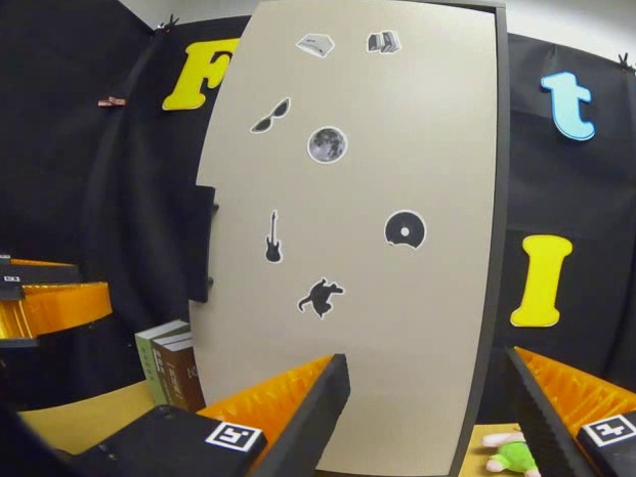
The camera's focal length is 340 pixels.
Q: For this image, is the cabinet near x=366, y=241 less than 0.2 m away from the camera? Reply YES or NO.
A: NO
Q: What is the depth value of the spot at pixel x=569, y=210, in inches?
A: 26.6 in
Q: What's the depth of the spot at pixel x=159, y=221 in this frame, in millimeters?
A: 842 mm
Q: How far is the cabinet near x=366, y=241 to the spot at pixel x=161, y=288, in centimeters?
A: 73.7 cm
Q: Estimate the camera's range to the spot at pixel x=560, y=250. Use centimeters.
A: 68.4 cm
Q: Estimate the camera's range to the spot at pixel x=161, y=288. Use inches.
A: 33.0 in
